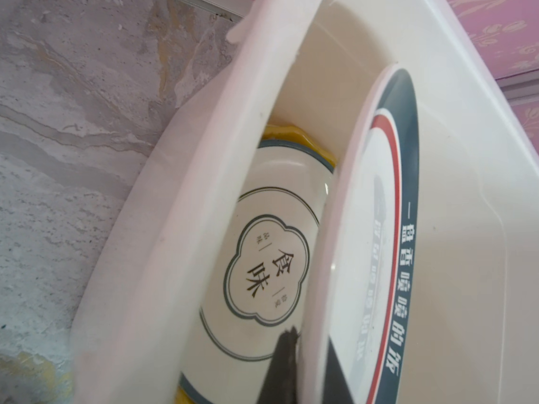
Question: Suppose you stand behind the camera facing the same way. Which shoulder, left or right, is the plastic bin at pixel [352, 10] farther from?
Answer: left

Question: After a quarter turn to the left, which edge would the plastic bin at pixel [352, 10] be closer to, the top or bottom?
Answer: top

